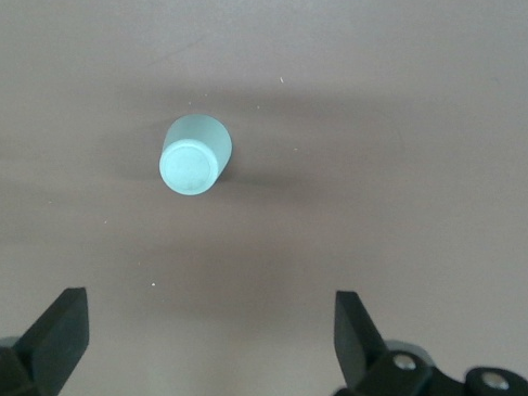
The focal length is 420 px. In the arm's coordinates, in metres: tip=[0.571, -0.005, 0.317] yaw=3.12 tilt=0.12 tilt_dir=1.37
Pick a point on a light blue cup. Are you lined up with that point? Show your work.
Light blue cup: pixel (195, 154)
Going straight down, the gripper lands at: (236, 134)
Gap right in the picture: about -0.037 m
Gap up in the picture: about -0.002 m
Picture right, in the arm's axes = (cos(yaw), sin(yaw)) = (cos(3.12), sin(3.12)) = (-1.000, 0.022)
Picture up, in the arm's axes = (-sin(yaw), cos(yaw)) = (-0.022, -1.000)
Move = gap right * picture right + gap up * picture up = -0.037 * (-1.000, 0.022) + (-0.002) * (-0.022, -1.000) = (0.037, 0.001) m
Goal = tip + move = (0.571, -0.005) + (0.037, 0.001) = (0.608, -0.004) m
Distance to move = sqrt(0.037^2 + 0.001^2) = 0.037 m
Lined up (within 0.02 m)? 0.037 >= 0.02, so no
